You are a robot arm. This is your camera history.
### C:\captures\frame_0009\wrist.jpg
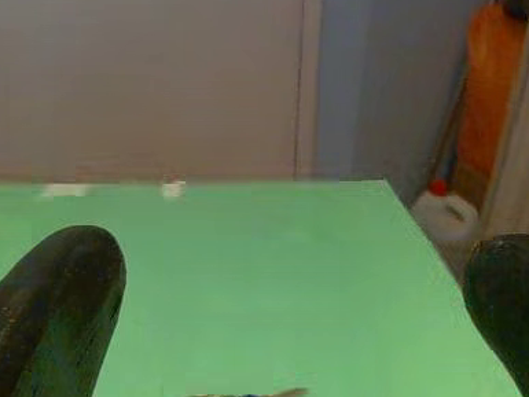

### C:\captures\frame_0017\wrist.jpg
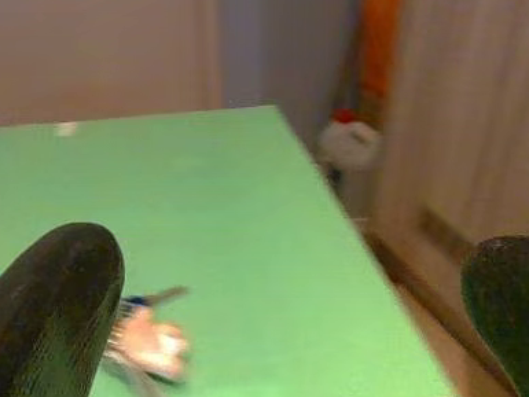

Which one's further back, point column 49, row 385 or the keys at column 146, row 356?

keys at column 146, row 356

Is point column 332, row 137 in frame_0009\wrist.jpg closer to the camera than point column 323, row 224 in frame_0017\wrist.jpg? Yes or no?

No.

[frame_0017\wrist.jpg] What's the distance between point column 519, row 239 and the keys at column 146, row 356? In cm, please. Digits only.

24.8

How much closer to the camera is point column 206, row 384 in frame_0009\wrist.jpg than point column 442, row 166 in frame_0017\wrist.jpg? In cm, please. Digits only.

55.4

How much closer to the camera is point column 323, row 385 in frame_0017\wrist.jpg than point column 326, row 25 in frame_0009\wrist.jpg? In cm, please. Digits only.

68.0

